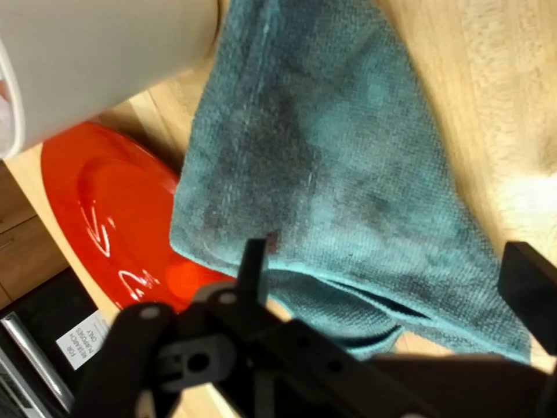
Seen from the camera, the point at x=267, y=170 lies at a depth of 192 millimetres.
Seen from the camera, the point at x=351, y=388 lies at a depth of 75 millimetres.
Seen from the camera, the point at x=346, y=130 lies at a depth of 188 millimetres.
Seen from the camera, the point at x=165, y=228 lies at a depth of 378 millimetres.
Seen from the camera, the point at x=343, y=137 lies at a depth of 189 millimetres.
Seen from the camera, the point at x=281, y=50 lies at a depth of 163 millimetres.
